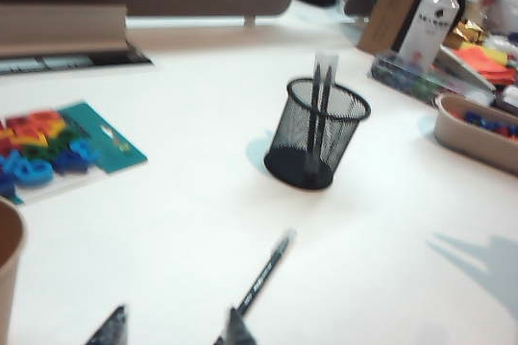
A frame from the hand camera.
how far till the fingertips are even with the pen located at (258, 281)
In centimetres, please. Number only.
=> 19.5
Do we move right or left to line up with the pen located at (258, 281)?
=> right
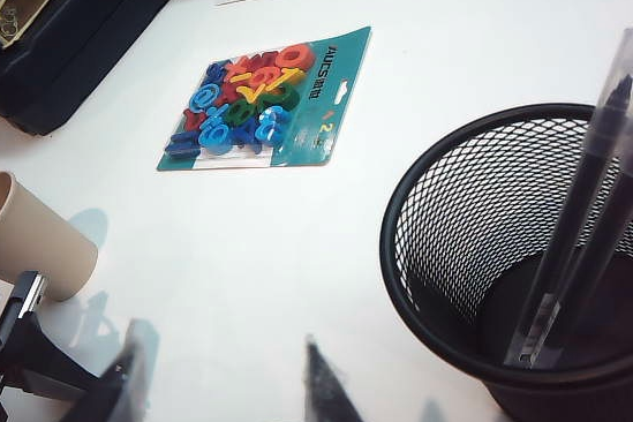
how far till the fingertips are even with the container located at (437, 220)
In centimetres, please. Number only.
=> 9.1
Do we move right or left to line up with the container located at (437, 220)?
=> right
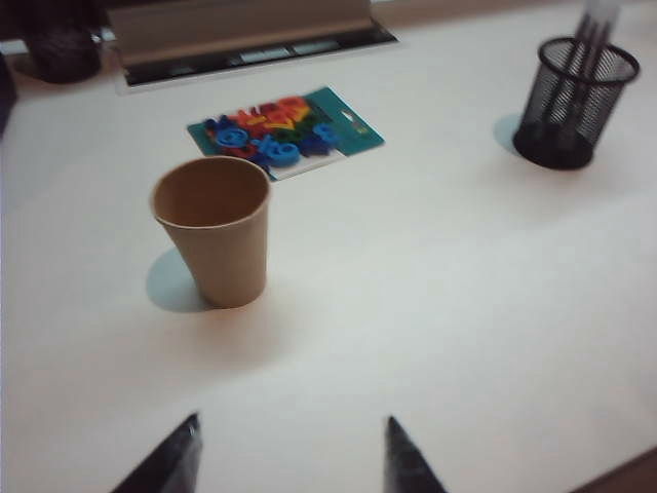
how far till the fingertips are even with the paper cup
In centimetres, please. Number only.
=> 18.9
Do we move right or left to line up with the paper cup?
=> left
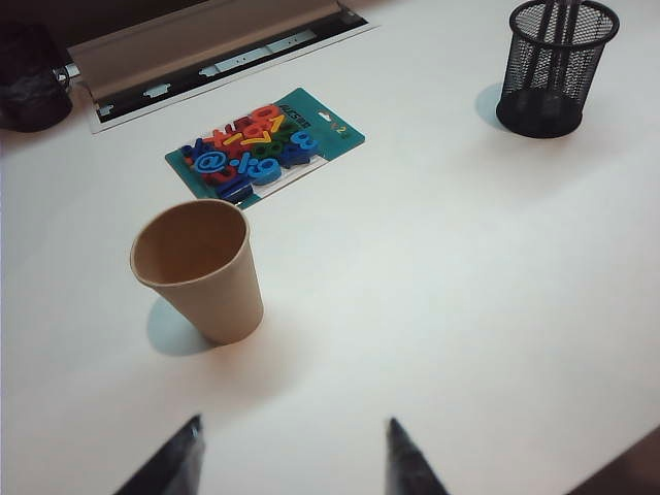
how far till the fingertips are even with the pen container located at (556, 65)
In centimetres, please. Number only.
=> 36.7
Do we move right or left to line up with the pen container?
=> right
